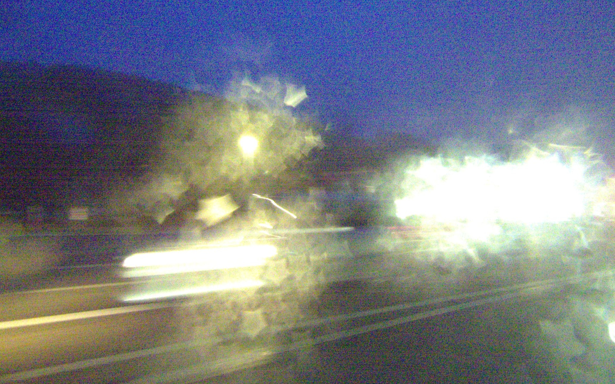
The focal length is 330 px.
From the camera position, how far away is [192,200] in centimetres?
4055

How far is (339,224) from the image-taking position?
15.8ft

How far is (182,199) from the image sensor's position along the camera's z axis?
37417 mm

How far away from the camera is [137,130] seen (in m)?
44.5

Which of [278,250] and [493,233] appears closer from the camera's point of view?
[278,250]

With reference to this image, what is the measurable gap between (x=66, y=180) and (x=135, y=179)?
4194cm

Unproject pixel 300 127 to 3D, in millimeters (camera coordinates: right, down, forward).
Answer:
(-833, -7633, 40397)

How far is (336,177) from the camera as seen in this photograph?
149 ft

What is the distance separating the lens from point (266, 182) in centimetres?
5109

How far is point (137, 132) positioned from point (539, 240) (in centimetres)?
4668

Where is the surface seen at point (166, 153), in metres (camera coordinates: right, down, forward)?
(-15.51, -4.04, 36.06)

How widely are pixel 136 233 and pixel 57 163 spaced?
76.3 meters

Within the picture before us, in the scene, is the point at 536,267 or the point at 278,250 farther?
the point at 536,267

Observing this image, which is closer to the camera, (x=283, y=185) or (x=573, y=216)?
(x=573, y=216)

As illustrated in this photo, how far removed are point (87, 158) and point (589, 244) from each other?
2008 inches

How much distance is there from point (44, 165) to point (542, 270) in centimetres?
8582

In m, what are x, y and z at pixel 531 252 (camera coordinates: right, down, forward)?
(5.70, 1.48, 8.24)

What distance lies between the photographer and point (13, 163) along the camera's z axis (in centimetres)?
6901

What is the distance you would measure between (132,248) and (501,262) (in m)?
8.36

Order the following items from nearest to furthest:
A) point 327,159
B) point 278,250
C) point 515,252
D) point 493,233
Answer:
point 278,250
point 515,252
point 493,233
point 327,159

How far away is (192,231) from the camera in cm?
1121

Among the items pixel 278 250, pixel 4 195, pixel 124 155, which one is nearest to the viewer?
pixel 278 250

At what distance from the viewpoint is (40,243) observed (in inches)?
317
